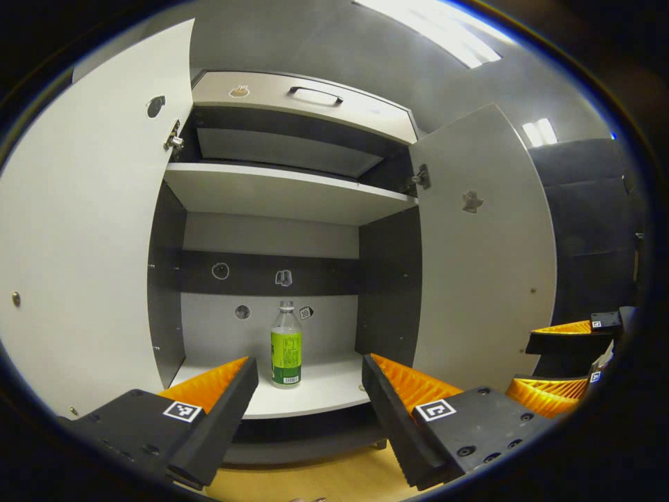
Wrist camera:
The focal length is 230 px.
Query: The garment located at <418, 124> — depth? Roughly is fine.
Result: No garment in view, so I can't say.
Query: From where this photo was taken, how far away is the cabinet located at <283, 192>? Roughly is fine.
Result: 401 millimeters.
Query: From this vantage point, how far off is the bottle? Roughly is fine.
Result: 376 millimeters.
